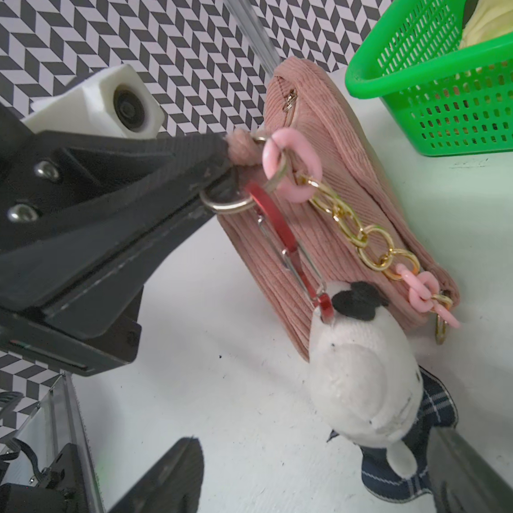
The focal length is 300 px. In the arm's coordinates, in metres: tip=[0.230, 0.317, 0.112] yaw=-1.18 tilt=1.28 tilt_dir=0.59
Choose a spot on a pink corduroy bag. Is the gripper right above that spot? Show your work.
Pink corduroy bag: pixel (307, 105)
Spot straight below the gripper: (404, 497)
Offset right in the picture ~ 0.018 m (as if seen from straight overhead; perspective puts the point's pixel left of the landing spot)
Offset up in the picture ~ 0.200 m
Picture right, in the arm's axes = (cos(yaw), sin(yaw)) = (cos(-1.18), sin(-1.18)) = (0.381, -0.925)
Picture up, in the arm's axes = (-sin(yaw), cos(yaw)) = (0.925, 0.381)
Move = offset right * picture right + offset up * picture up = 0.018 * (0.381, -0.925) + 0.200 * (0.925, 0.381) = (0.192, 0.060) m
New position = tip + move = (0.230, 0.317) + (0.192, 0.060) = (0.422, 0.377) m
Distance to move = sqrt(0.192**2 + 0.060**2) = 0.201 m
Lined up (within 0.02 m)? 0.201 >= 0.02, so no
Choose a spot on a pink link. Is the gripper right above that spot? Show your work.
Pink link: pixel (286, 137)
Spot straight below the gripper: (404, 497)
Offset right in the picture ~ 0.024 m (as if seen from straight overhead; perspective puts the point's pixel left of the landing spot)
Offset up in the picture ~ 0.082 m
Picture right, in the arm's axes = (cos(yaw), sin(yaw)) = (cos(-1.18), sin(-1.18)) = (0.381, -0.925)
Picture up, in the arm's axes = (-sin(yaw), cos(yaw)) = (0.925, 0.381)
Move = offset right * picture right + offset up * picture up = 0.024 * (0.381, -0.925) + 0.082 * (0.925, 0.381) = (0.085, 0.009) m
New position = tip + move = (0.230, 0.317) + (0.085, 0.009) = (0.315, 0.326) m
Distance to move = sqrt(0.085**2 + 0.009**2) = 0.085 m
Lined up (within 0.02 m)? 0.085 >= 0.02, so no
